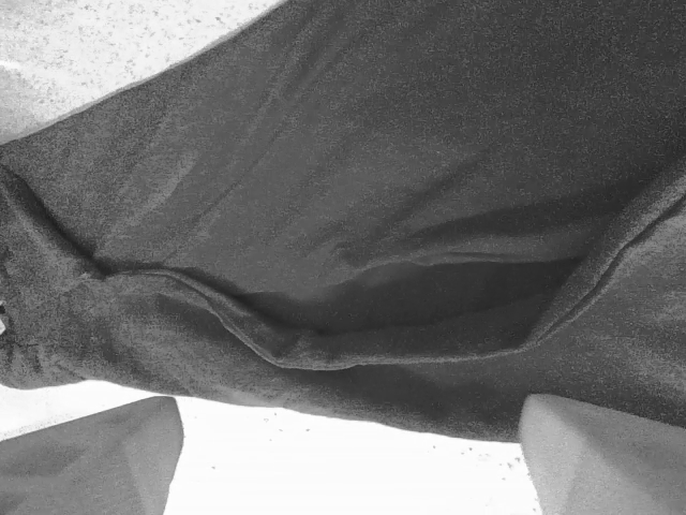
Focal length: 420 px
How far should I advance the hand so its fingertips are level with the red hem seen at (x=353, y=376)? 8.7 centimeters.
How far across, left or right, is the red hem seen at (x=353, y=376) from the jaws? Right by 0.2 centimeters.
